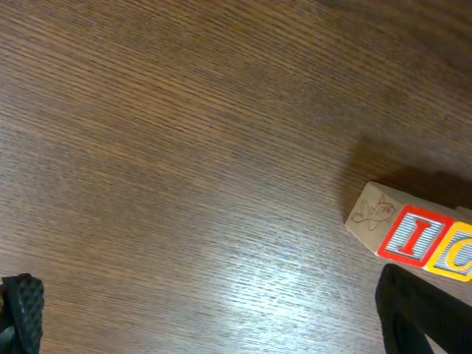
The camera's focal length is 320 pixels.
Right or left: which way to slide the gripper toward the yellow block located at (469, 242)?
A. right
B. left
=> A
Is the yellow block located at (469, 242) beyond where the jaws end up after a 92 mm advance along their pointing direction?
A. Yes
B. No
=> B
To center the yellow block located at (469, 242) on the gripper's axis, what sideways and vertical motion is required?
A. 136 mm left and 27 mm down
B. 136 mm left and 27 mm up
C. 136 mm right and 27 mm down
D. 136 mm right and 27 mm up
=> C
